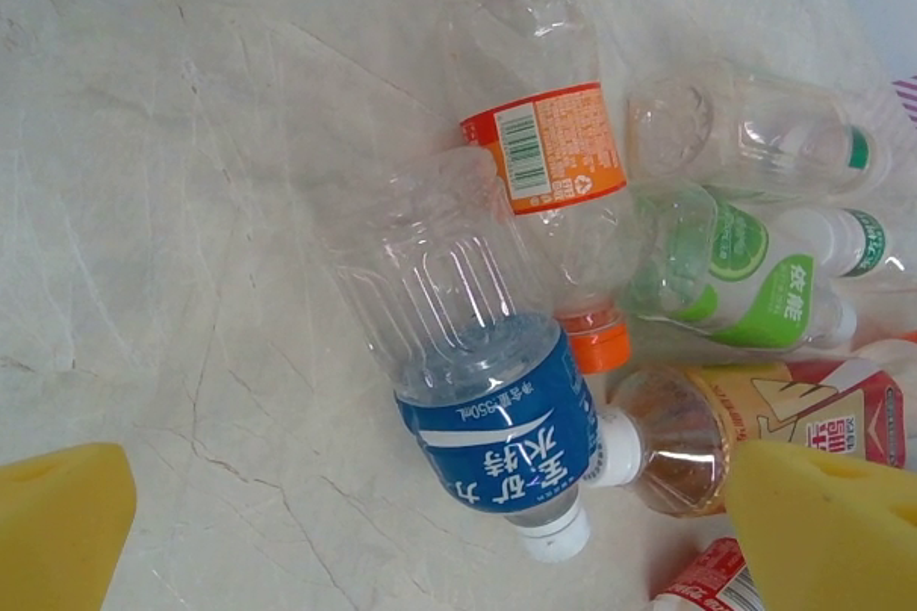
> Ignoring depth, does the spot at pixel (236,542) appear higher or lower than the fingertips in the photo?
The spot at pixel (236,542) is lower in the photo.
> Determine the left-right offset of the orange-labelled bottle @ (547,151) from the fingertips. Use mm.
Around 43 mm to the right.
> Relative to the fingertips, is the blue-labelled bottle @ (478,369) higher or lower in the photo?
In the photo, the blue-labelled bottle @ (478,369) appears higher than the fingertips.
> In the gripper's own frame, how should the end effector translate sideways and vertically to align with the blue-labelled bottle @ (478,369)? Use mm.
Move 17 mm to the right and 46 mm down.
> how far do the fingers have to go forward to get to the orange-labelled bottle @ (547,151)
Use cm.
13.8 cm.
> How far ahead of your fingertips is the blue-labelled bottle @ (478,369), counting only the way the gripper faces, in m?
Roughly 0.087 m.
